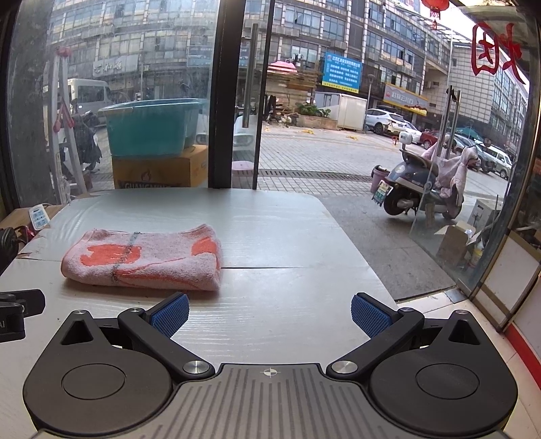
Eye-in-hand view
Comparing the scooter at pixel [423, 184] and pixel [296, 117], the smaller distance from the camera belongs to the scooter at pixel [423, 184].
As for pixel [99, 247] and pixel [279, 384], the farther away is pixel [99, 247].
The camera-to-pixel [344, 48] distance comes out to 4.56 meters.
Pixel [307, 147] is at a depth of 5.24 meters.
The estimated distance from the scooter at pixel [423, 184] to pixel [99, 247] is 2.69 meters.
